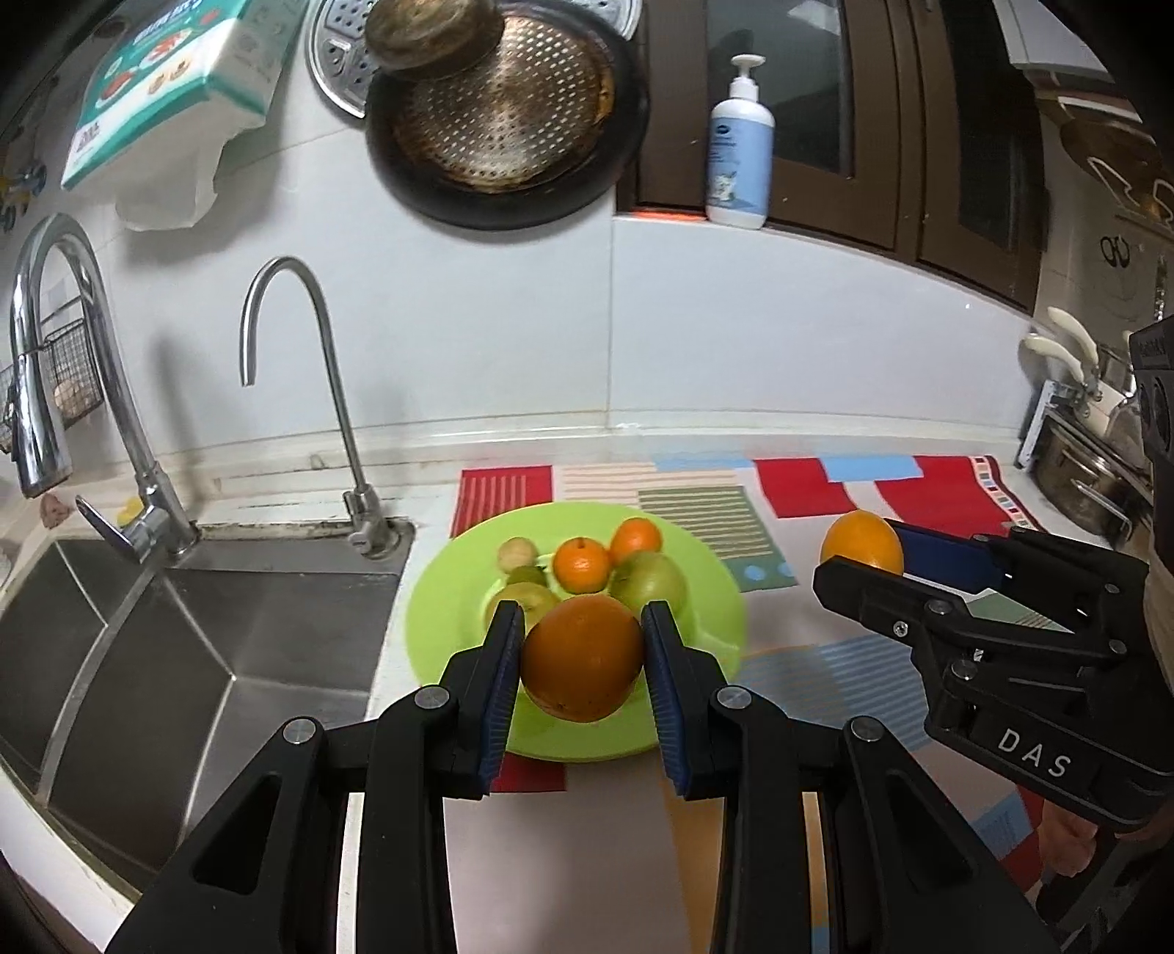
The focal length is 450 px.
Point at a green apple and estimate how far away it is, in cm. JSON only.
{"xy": [650, 584], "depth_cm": 26.5}
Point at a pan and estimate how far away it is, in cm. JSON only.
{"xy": [507, 118], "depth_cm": 23.8}
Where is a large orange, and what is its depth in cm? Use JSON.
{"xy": [584, 657], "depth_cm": 10.2}
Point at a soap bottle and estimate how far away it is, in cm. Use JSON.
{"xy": [742, 147], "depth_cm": 29.6}
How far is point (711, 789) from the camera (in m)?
0.061
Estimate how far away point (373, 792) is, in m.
0.049
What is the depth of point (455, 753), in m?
0.066
